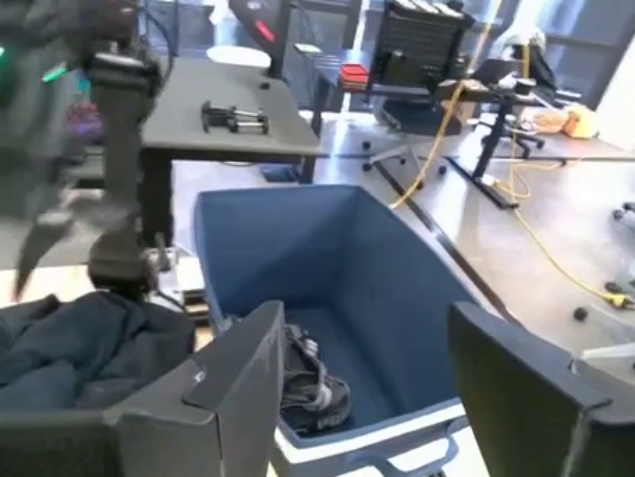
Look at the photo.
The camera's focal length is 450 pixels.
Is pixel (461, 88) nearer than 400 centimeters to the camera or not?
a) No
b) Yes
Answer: b
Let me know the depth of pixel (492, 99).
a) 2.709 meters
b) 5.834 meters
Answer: a
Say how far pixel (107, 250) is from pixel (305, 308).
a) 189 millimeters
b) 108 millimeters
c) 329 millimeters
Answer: c
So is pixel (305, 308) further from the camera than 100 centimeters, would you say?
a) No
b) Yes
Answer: a
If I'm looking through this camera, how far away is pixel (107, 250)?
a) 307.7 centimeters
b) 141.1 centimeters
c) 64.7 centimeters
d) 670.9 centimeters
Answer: c
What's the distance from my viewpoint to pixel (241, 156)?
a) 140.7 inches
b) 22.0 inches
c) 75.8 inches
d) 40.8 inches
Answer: d
